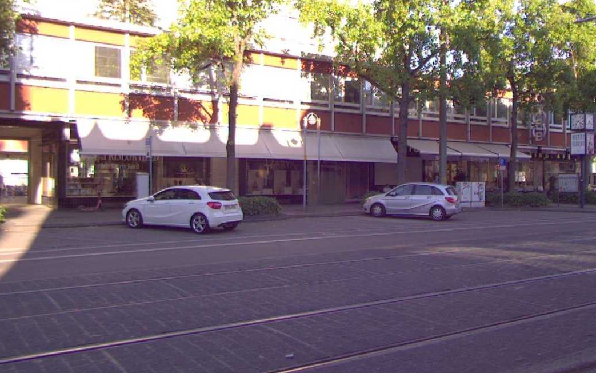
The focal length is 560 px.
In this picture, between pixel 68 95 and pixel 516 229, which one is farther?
pixel 68 95

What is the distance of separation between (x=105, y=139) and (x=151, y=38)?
5.04 meters

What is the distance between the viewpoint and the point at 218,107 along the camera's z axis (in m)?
28.0

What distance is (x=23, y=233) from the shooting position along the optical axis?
1639cm

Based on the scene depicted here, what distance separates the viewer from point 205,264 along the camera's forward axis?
9351 mm

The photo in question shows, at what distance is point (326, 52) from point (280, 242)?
62.7 ft

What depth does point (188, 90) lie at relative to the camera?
33.4 meters

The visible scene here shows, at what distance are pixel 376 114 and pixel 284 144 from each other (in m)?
7.09

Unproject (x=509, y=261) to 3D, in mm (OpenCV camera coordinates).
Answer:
(3590, 1217, 9342)

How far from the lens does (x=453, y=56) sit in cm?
2664

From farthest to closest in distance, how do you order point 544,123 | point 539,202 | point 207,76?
point 544,123 → point 539,202 → point 207,76

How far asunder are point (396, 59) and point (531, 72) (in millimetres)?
9590

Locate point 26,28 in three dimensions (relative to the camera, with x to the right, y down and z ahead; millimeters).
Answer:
(-10984, -6190, 23536)

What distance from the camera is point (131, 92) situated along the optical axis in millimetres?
25864

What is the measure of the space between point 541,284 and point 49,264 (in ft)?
27.2

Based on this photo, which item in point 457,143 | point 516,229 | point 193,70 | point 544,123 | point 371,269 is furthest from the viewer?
point 544,123

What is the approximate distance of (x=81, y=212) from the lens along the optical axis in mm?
22756

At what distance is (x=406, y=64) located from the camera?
2857cm

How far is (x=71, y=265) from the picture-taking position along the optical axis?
10.3 metres

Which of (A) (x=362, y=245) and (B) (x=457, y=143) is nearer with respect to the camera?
(A) (x=362, y=245)

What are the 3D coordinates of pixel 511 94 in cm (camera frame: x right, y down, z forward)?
(1322, -548, 3388)

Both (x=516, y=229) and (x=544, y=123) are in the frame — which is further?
(x=544, y=123)

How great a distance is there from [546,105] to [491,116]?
6.15m
